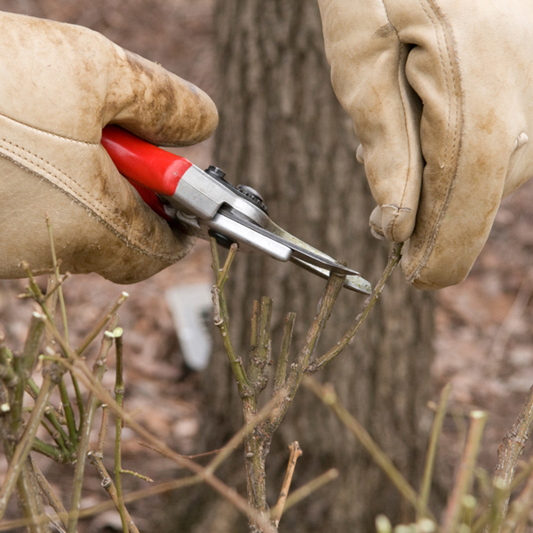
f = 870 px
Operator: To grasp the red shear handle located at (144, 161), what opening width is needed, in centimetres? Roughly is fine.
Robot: 2 centimetres
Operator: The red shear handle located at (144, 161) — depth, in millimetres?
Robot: 443 millimetres
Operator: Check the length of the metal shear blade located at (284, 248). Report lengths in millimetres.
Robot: 84 millimetres
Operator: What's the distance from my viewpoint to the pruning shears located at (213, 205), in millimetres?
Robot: 428 millimetres
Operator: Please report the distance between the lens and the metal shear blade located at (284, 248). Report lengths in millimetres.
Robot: 411 millimetres
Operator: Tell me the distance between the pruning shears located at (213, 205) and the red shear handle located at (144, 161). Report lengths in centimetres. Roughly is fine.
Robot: 5 centimetres
